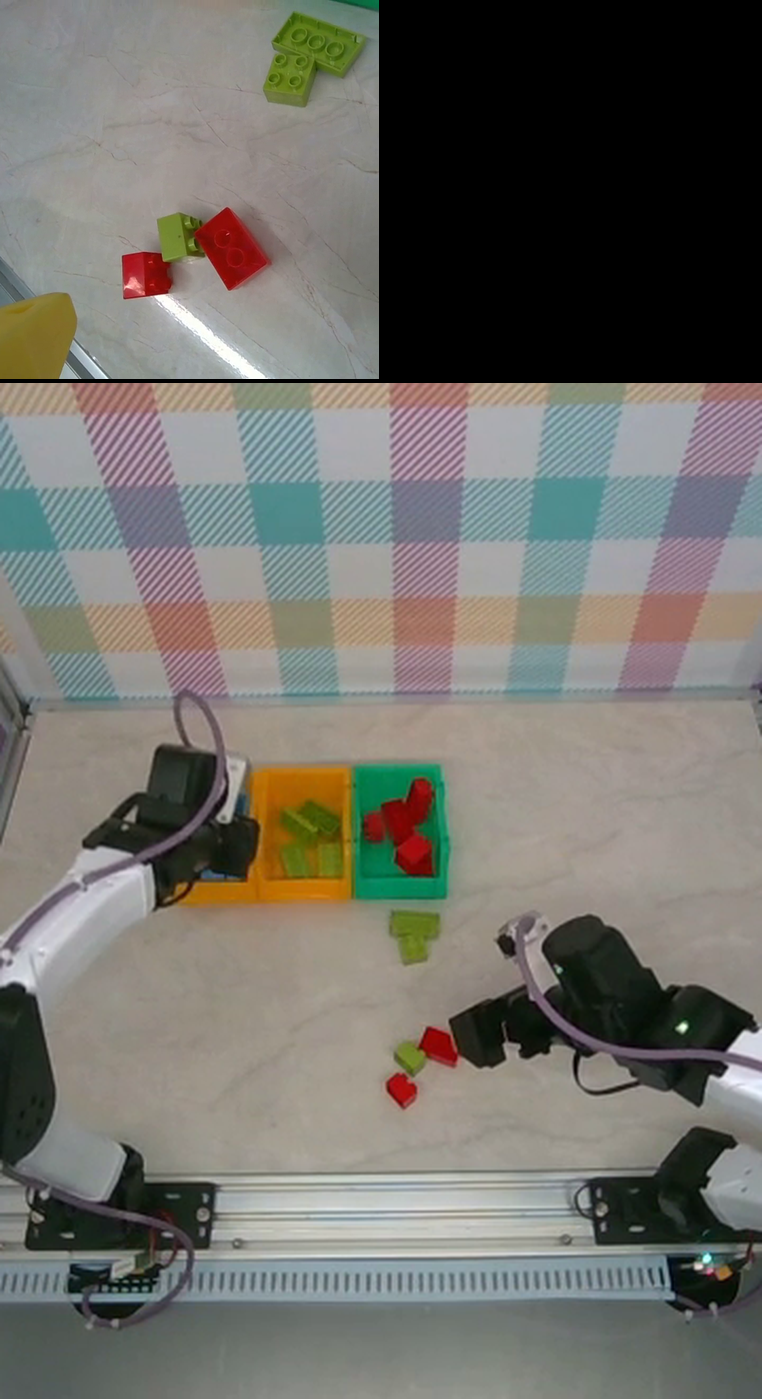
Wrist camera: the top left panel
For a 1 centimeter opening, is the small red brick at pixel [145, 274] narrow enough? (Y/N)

N

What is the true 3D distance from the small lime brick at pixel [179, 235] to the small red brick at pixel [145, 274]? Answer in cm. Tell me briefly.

That's roughly 3.8 centimeters.

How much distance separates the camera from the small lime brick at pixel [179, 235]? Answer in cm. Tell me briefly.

21.6 centimeters.

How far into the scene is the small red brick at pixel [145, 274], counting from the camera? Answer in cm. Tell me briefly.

Somewhere near 22.0 centimeters.

